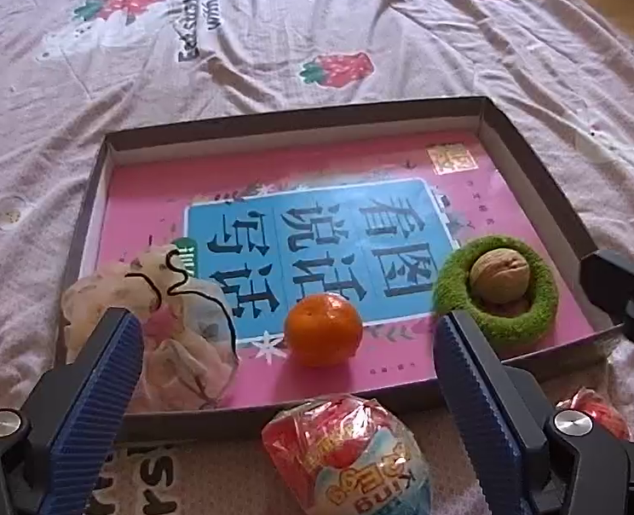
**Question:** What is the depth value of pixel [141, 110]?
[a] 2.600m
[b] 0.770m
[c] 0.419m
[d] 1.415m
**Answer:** [c] 0.419m

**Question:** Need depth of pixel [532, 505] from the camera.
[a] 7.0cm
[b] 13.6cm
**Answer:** [a] 7.0cm

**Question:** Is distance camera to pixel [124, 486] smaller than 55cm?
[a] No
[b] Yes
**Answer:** [b] Yes

